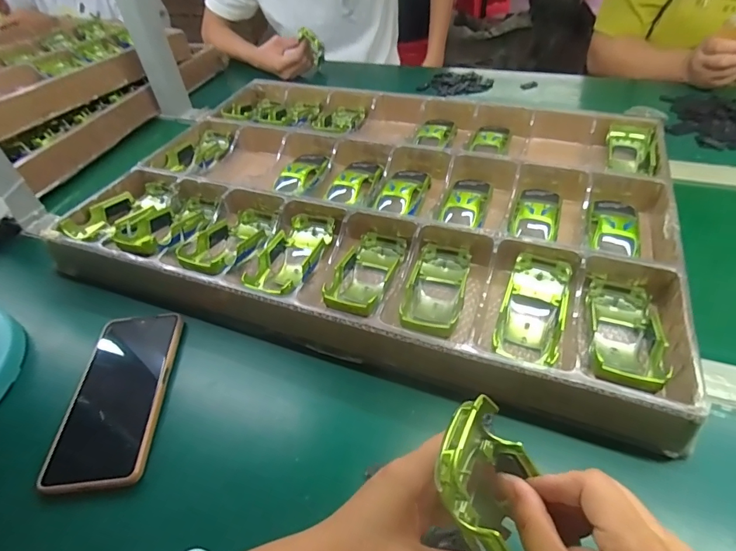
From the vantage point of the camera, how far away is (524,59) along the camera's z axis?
170.7 centimetres

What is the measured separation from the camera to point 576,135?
0.592 metres

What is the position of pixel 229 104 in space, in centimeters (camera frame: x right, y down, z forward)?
(-22.5, -27.9, 69.1)

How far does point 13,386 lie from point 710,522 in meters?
0.575

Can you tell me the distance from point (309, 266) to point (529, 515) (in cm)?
29.9

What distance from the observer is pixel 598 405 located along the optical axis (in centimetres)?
31.1

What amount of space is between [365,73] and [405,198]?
607 mm

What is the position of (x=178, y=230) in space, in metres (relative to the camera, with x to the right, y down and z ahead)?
(-0.215, -0.051, 0.482)

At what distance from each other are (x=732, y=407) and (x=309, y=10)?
3.292ft

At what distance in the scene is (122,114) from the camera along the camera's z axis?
734mm

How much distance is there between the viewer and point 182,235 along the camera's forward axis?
1.603 feet

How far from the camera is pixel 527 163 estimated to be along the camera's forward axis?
0.521 metres

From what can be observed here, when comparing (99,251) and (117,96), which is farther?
(117,96)

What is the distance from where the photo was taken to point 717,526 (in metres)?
0.286

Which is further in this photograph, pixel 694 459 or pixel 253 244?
pixel 253 244

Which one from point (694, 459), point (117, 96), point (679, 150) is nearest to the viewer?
point (694, 459)

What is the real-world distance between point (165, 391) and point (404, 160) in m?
0.403

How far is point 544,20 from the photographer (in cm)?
197.2

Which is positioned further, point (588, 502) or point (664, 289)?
point (664, 289)

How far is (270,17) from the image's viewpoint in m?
0.982

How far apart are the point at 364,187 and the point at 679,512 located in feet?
1.413

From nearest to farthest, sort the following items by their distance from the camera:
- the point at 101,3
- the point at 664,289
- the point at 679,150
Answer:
1. the point at 664,289
2. the point at 679,150
3. the point at 101,3

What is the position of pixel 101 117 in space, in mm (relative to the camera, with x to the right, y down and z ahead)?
(-440, -261, 701)
